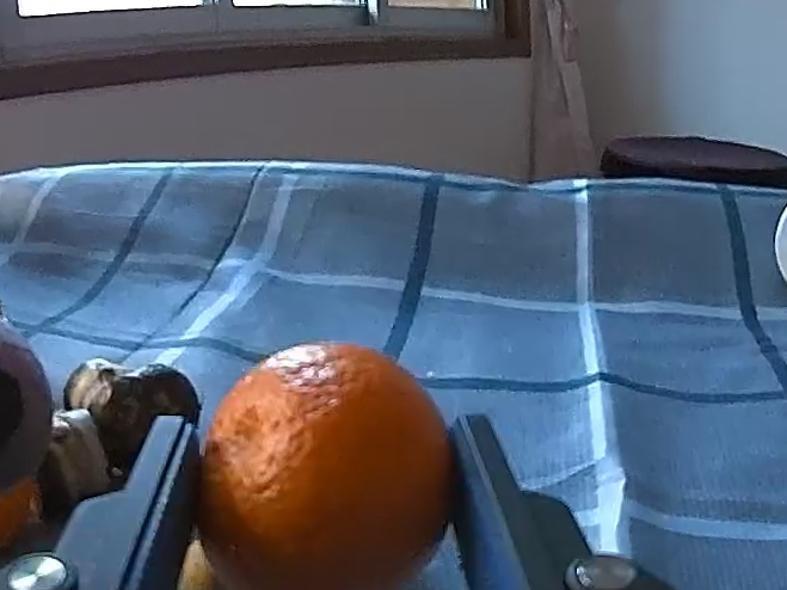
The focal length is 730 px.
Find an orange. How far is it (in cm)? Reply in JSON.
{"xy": [327, 453], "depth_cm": 10.0}
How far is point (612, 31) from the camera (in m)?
2.469
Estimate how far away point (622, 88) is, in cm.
250.1
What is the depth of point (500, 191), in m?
0.481
